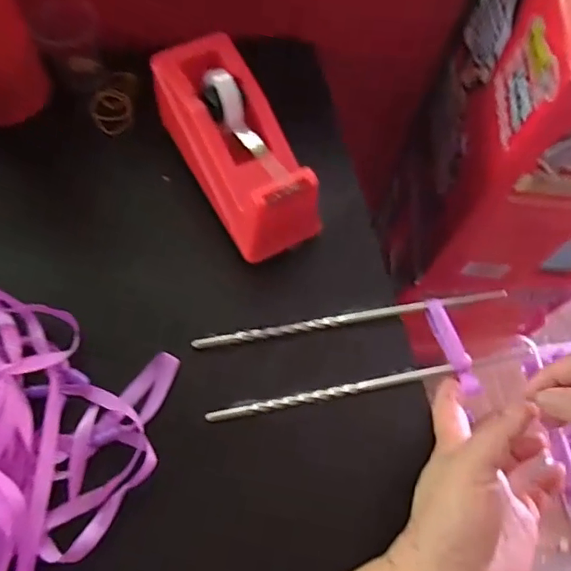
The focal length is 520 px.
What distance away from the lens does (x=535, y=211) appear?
17.72 inches

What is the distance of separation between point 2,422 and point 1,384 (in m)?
0.022

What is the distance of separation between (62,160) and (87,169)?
2.5 cm

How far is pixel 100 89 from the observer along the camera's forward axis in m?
0.438

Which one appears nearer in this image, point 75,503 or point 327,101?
point 75,503

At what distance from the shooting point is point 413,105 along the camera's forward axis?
0.572 metres

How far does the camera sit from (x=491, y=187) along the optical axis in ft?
1.392

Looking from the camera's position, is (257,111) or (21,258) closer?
(257,111)

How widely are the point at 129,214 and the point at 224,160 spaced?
0.740 ft

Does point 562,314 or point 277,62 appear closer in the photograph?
point 277,62

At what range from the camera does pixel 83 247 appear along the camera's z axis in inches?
20.90

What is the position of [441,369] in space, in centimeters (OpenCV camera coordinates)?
(10.3, 5.6, 34.9)

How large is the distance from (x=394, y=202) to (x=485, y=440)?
15.71 inches

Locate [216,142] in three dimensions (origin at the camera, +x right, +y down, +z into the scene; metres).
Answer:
(-0.047, -0.096, 0.356)

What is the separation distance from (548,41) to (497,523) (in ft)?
1.000

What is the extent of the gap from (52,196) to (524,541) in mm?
468

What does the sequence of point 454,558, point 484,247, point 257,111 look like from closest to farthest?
1. point 454,558
2. point 257,111
3. point 484,247

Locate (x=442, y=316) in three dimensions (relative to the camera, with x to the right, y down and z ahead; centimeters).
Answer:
(10.9, 2.2, 36.7)

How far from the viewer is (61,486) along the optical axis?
29.7 cm

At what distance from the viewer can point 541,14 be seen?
37.4 cm

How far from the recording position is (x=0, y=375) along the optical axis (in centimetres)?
29.6

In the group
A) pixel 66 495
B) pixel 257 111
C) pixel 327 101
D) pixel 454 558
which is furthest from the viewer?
pixel 327 101

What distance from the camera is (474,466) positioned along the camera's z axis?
0.275m
